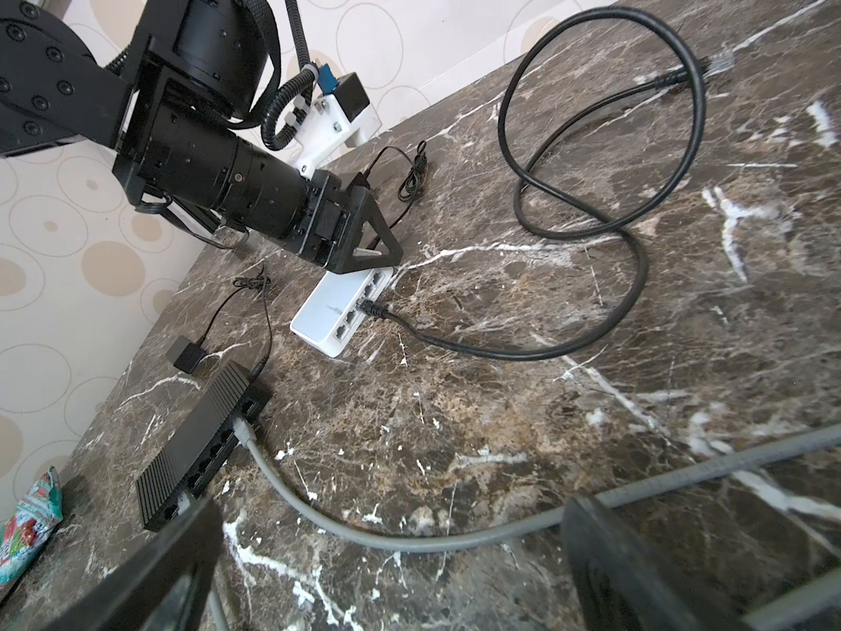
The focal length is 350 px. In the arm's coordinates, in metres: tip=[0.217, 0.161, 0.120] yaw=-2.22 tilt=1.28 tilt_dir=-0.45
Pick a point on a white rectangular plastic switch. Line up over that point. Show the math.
White rectangular plastic switch: pixel (327, 321)
Where the gripper would land: (525, 577)
Offset right in the picture ≈ -0.129 m
Offset up in the picture ≈ 0.191 m
Picture right, in the arm's axes = (cos(yaw), sin(yaw)) = (cos(-2.22), sin(-2.22)) = (-0.605, -0.797)
Picture up, in the arm's axes = (-sin(yaw), cos(yaw)) = (0.797, -0.605)
Move = offset right * picture right + offset up * picture up = -0.129 * (-0.605, -0.797) + 0.191 * (0.797, -0.605) = (0.230, -0.013) m
Goal = tip + move = (0.217, 0.161) + (0.230, -0.013) = (0.447, 0.148) m
Length of the move = sqrt(0.230^2 + (-0.013)^2) = 0.230 m
Already lined up (within 0.02 m)? 0.230 >= 0.02, so no
